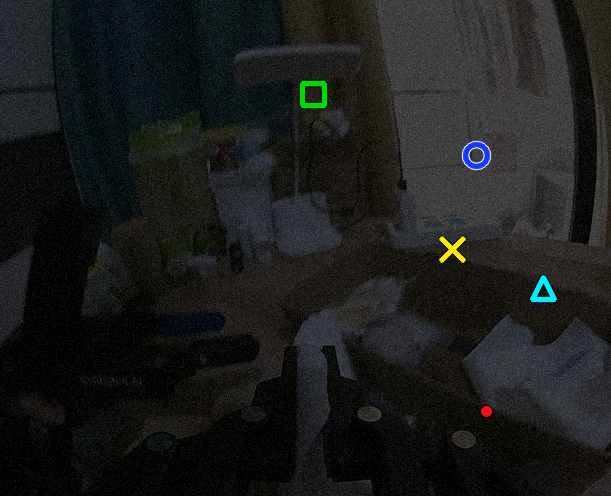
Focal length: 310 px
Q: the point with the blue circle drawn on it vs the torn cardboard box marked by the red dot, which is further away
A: the point with the blue circle drawn on it
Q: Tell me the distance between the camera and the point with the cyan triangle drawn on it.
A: 17.7 centimetres
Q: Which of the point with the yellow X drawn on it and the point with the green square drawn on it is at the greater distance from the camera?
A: the point with the green square drawn on it
